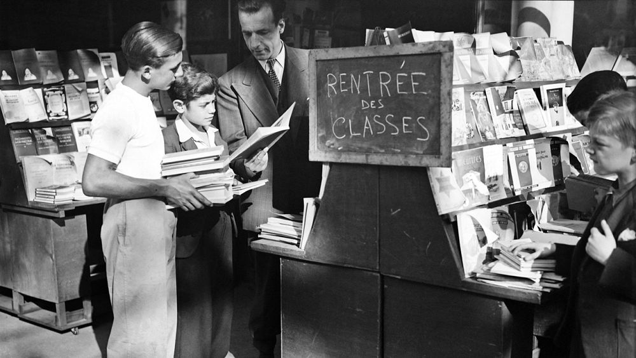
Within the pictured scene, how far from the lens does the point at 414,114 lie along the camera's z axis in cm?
250

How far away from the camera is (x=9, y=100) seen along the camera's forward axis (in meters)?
4.50

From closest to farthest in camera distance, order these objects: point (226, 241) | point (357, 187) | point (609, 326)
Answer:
1. point (609, 326)
2. point (357, 187)
3. point (226, 241)

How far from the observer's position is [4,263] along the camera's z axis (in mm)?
4680

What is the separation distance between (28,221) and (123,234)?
1.95 metres

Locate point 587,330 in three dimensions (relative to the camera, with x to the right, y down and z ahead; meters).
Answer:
(0.94, 0.53, 2.21)

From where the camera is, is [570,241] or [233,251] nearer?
[570,241]

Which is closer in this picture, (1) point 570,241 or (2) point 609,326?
(2) point 609,326

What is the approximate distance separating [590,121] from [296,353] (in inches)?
65.0

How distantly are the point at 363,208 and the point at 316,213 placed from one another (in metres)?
0.26

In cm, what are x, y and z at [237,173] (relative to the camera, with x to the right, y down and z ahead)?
(-44, -3, 342)

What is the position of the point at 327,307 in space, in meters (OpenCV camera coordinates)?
(0.04, 0.58, 2.86)

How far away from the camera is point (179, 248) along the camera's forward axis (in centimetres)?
321

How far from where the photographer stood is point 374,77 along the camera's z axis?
102 inches

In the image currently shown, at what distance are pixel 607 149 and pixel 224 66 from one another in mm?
4316

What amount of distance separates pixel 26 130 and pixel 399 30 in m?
3.13

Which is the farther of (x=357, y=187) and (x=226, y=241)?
(x=226, y=241)

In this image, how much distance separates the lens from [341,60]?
2680 mm

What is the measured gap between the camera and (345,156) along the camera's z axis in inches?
106

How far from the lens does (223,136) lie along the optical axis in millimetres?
3586

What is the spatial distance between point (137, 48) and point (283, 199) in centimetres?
120

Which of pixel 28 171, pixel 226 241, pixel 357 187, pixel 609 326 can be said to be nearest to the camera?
pixel 609 326

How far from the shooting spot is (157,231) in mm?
2889
